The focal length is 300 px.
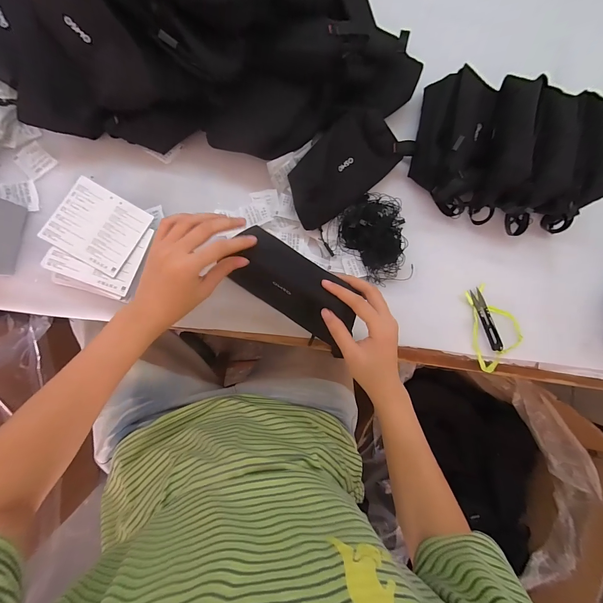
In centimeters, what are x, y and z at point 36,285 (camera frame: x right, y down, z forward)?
(-33.7, -2.0, 37.7)

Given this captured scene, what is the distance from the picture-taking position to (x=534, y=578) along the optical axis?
0.69 metres

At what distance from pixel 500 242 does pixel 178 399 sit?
0.58m

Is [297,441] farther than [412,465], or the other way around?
[297,441]

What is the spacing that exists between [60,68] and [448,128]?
504mm

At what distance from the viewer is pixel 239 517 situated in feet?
0.89

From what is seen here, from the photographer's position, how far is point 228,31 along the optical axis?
0.33m

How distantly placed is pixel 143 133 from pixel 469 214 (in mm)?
489

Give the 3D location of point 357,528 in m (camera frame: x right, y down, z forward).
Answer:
(0.050, 0.202, 0.265)

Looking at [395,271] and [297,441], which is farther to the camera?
[395,271]

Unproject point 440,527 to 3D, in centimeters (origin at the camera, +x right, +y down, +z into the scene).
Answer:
(15.4, 25.1, 32.9)

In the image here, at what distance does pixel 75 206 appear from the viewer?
0.36 m

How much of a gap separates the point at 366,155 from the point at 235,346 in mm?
942

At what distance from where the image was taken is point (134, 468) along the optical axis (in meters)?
0.39

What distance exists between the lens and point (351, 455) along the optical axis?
46.3 centimetres

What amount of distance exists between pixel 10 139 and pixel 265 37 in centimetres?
34.9

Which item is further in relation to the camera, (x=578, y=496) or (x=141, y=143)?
(x=578, y=496)

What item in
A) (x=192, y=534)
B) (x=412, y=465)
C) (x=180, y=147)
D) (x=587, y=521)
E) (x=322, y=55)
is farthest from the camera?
(x=587, y=521)

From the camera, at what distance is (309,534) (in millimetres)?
257

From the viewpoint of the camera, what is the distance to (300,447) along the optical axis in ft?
1.25

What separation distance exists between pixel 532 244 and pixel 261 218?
0.45m

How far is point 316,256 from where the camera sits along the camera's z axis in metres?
0.44

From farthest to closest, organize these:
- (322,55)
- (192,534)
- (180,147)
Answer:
(180,147)
(322,55)
(192,534)
